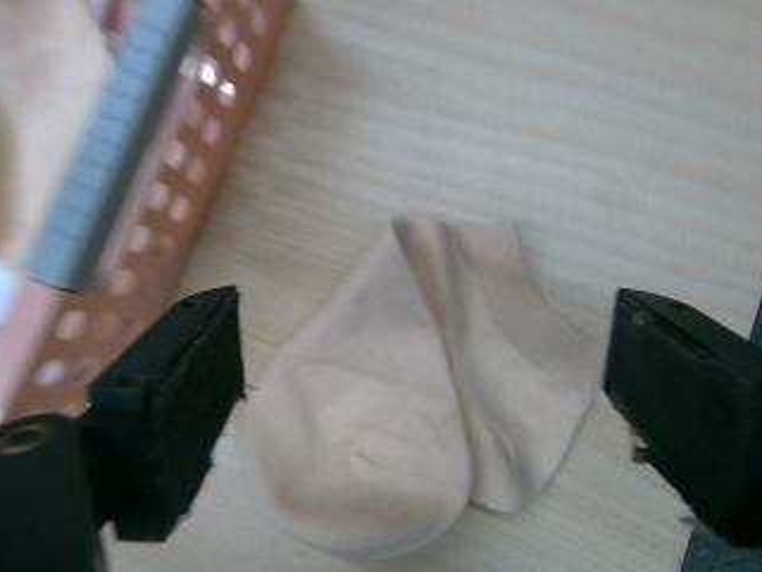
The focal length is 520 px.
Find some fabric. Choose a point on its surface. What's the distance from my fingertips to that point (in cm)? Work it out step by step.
Where the fingertips would meet: at (418, 315), depth ≈ 11.2 cm
Fabric: at (410, 413), depth ≈ 18.6 cm
Forward = object depth - fingertip depth = 18.6 - 11.2 = 7.4 cm
Right of the fingertips ≈ 0.3 cm
Down from the fingertips ≈ 3.9 cm
Straight-line distance = sqrt(forward^2 + right^2 + down^2) = sqrt(7.4^2 + 0.3^2 + 3.9^2) = 8.4 cm
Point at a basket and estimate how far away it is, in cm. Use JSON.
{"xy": [60, 318], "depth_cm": 12.5}
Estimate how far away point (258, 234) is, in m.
0.200
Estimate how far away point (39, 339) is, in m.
0.119
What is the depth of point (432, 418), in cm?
18.5
